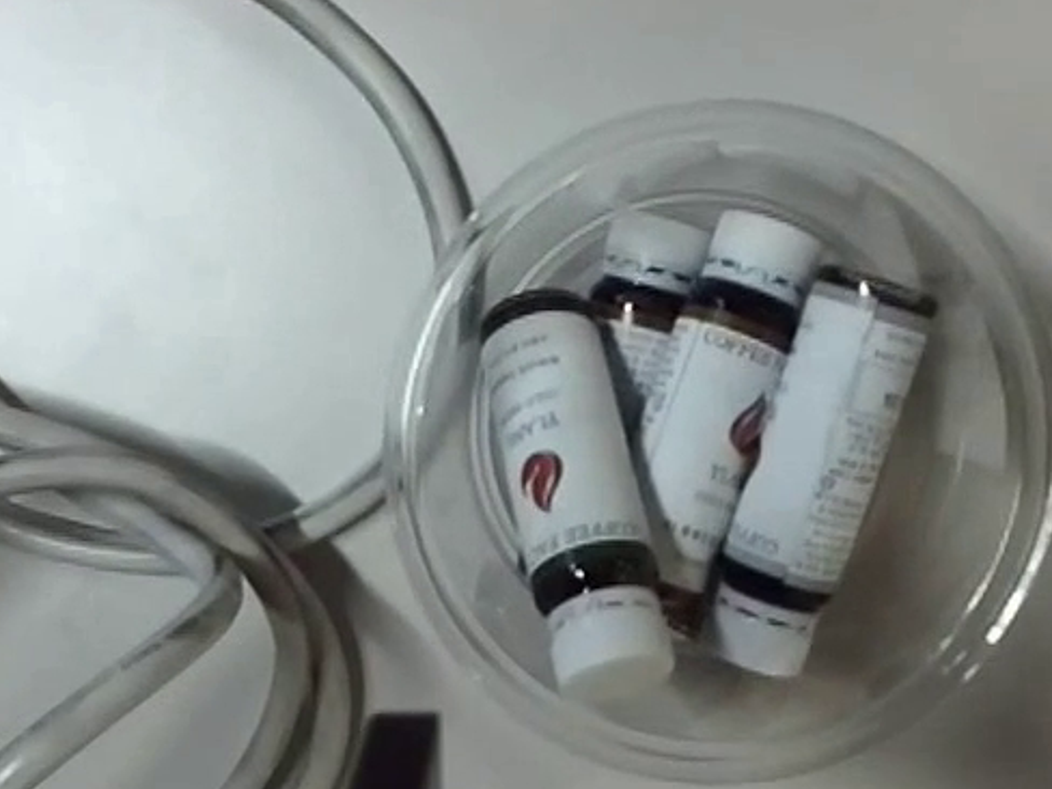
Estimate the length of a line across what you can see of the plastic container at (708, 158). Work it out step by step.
True span ≈ 14.5 cm
Edges: (704, 105), (741, 781)
Apparent span = √((741 − 704)² + (781 − 105)²) = 677 px
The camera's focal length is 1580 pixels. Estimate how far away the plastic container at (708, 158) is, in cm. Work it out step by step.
Depth = focal length × true span ÷ apparent span = 1580 × 14.5 ÷ 677 = 33.8 cm
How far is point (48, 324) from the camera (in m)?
0.344
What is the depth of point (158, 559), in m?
0.345
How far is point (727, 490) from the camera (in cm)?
30.8
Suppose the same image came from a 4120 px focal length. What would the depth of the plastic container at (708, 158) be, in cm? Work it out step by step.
Depth = focal length × true span ÷ apparent span = 4120 × 14.5 ÷ 677 = 88.2 cm
